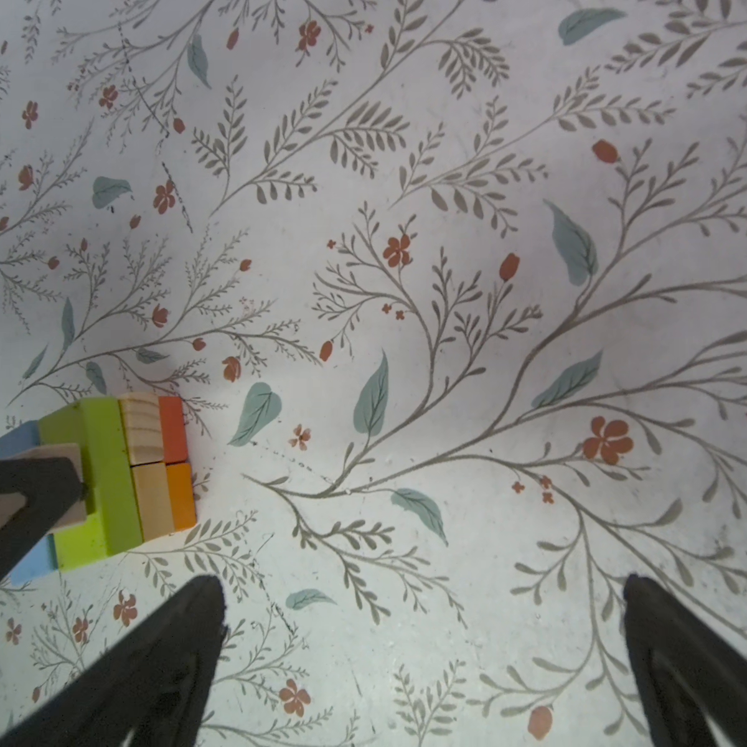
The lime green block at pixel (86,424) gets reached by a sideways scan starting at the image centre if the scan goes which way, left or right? Left.
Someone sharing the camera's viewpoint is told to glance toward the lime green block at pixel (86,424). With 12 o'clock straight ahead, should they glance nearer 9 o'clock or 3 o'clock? 9 o'clock.
